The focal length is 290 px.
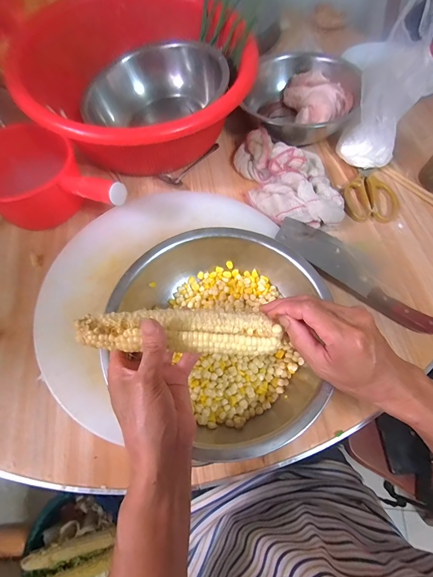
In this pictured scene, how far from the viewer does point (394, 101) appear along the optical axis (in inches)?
19.10

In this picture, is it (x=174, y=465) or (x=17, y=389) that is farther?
(x=17, y=389)

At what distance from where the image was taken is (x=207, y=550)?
393 millimetres

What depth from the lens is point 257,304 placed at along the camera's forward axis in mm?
411

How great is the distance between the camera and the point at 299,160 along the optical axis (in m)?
0.527

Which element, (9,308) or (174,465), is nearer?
(174,465)

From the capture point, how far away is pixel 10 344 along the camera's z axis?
1.471ft

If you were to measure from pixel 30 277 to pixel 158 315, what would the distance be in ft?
1.098

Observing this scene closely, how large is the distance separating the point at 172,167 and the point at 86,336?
45.0cm

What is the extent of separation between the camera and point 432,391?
28.2cm

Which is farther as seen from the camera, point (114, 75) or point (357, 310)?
point (114, 75)

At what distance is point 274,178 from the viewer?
559 mm

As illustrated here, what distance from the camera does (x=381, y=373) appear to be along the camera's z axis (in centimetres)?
25.9

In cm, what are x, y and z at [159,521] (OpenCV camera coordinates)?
(-4.8, 19.6, 24.3)

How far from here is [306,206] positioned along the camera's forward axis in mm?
487

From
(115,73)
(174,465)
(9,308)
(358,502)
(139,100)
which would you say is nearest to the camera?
(174,465)

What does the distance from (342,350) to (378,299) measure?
0.815ft

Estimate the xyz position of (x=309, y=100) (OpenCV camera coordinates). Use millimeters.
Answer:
(205, -414, 638)

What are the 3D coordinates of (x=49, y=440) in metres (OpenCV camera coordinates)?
(-0.228, 0.208, 0.395)

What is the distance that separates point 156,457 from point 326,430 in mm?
257

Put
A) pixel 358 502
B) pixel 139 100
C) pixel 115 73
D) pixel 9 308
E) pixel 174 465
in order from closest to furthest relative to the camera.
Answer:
1. pixel 174 465
2. pixel 358 502
3. pixel 9 308
4. pixel 115 73
5. pixel 139 100

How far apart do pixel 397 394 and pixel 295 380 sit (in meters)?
0.131

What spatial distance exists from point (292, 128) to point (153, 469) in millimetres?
599
